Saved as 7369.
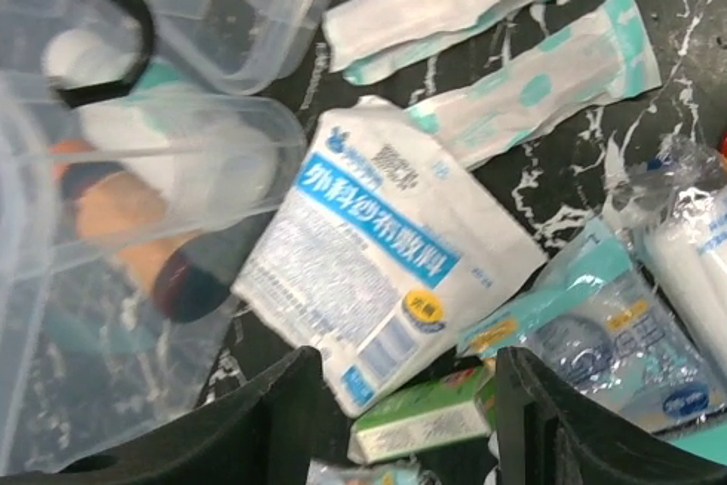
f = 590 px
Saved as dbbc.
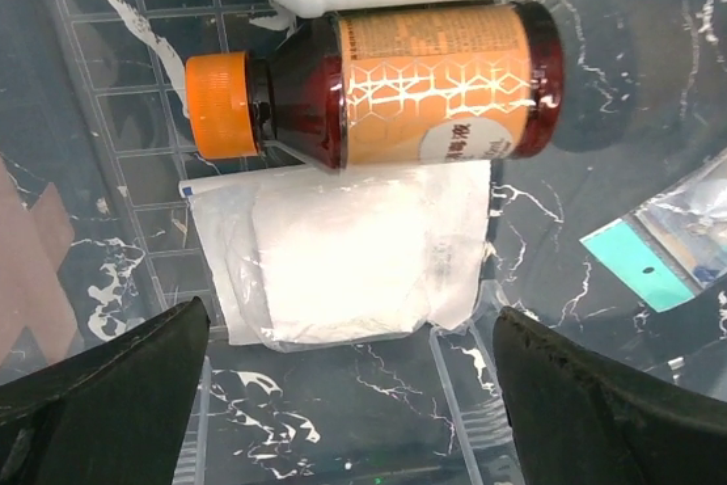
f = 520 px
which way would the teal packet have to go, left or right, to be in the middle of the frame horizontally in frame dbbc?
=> left
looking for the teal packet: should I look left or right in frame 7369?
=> right
